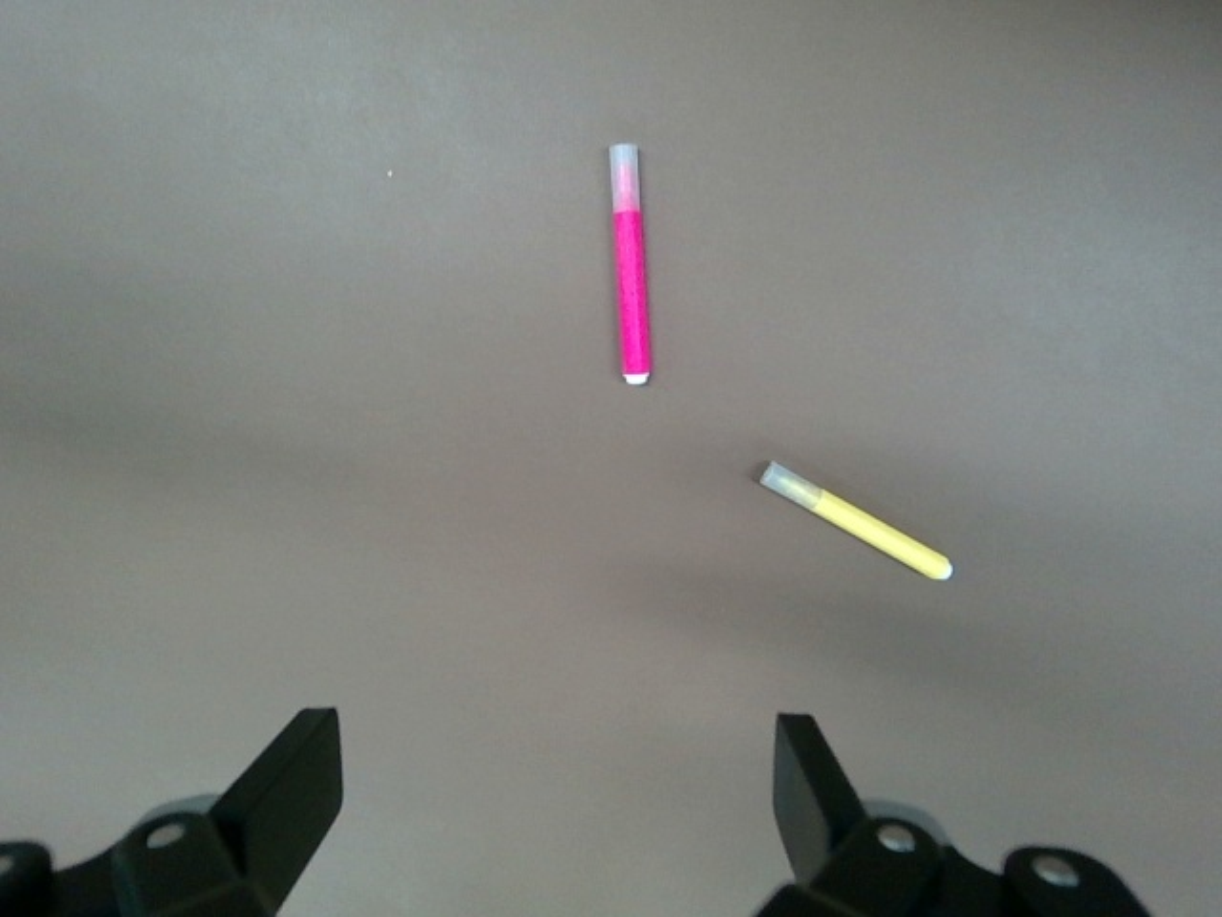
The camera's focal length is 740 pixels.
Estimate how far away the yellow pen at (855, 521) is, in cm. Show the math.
True span ≈ 13.4 cm
Edge pixels: (764, 471), (949, 574)
Span in the image = √((949 - 764)² + (574 - 471)²) = 212 px
Depth = focal length · true span / span in the image = 740 · 13.4 / 212 = 46.8 cm
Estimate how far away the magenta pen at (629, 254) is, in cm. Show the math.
True span ≈ 13.4 cm
Edge pixels: (623, 143), (638, 384)
Span in the image = √((638 - 623)² + (384 - 143)²) = 241 px
Depth = focal length · true span / span in the image = 740 · 13.4 / 241 = 41.1 cm
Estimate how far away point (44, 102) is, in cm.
42.2
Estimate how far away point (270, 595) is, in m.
0.49
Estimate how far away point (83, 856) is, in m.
0.55
